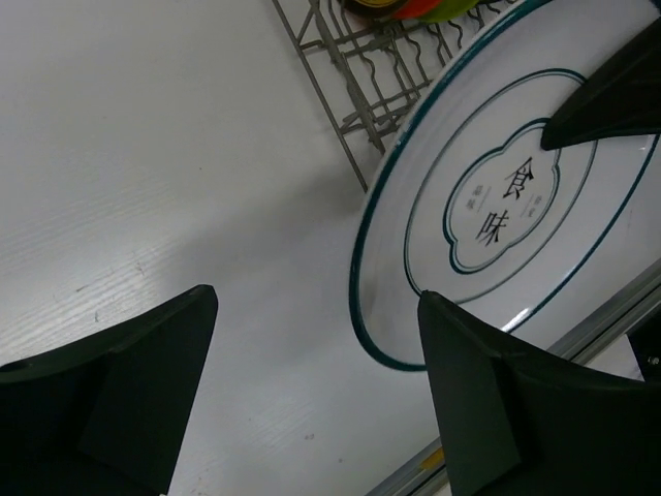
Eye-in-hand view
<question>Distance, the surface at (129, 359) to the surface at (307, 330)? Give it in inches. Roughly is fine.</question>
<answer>12 inches</answer>
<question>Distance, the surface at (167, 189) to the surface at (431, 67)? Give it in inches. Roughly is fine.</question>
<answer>12 inches</answer>
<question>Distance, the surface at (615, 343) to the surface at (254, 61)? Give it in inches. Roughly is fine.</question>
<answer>21 inches</answer>
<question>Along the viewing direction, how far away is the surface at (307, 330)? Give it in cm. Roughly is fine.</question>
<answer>38 centimeters</answer>
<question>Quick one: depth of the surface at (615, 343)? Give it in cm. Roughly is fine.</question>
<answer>49 centimeters</answer>
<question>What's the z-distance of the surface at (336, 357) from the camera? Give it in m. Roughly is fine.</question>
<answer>0.38 meters</answer>
